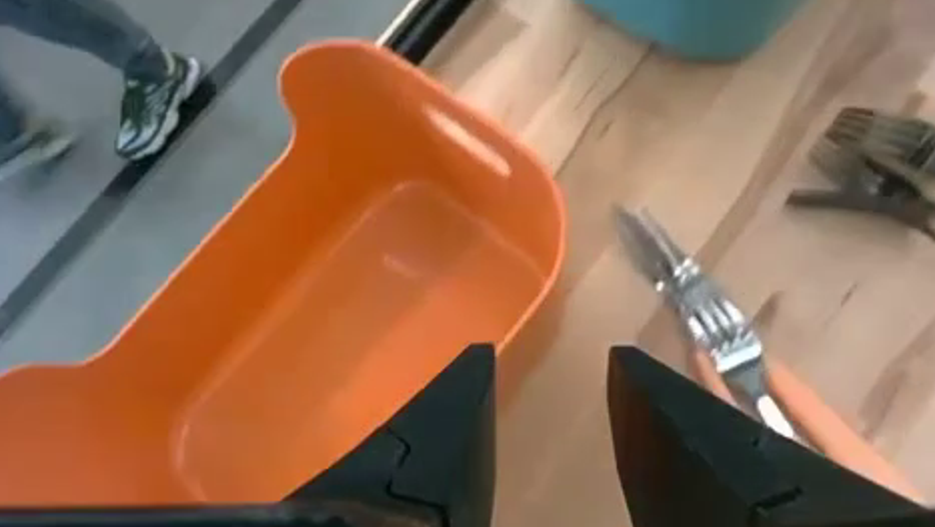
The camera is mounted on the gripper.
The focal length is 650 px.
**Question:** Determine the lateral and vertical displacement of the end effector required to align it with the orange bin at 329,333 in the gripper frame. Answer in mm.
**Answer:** 112 to the left / 122 down

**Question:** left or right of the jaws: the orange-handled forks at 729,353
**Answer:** right

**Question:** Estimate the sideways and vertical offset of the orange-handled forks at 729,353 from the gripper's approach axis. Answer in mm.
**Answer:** 109 to the right / 103 down

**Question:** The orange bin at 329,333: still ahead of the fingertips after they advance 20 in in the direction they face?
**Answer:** No

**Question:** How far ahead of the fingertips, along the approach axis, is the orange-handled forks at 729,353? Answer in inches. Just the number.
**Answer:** 7.8

